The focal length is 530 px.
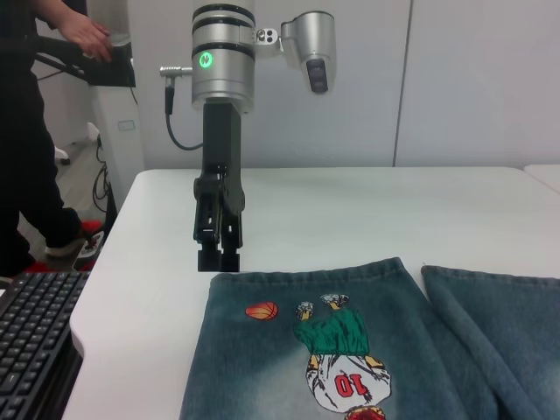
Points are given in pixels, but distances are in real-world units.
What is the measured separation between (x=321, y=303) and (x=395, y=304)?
66 mm

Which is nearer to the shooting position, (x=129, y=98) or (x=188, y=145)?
(x=188, y=145)

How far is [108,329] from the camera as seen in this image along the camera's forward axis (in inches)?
17.14

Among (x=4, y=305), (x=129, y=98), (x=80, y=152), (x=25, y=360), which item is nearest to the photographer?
(x=25, y=360)

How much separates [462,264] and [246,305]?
23.4cm

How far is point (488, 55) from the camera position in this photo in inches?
31.60

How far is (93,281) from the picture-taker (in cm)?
50.5

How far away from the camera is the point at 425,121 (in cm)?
84.4

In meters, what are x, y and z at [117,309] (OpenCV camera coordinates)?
(-0.146, 0.085, 0.462)

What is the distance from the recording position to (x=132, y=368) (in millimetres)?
393

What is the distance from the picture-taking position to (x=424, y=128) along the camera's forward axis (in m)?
0.850

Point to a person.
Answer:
(35,132)

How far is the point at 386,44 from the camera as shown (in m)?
0.791

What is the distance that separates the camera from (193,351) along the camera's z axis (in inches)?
16.30

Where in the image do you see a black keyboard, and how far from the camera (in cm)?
(35, 332), 71.9 cm

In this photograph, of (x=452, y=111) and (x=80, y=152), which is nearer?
(x=452, y=111)

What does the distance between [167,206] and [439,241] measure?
0.337 meters

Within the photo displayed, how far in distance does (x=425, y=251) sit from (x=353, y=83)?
340mm

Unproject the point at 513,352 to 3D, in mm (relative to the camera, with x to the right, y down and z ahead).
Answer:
(171, 106, 403)
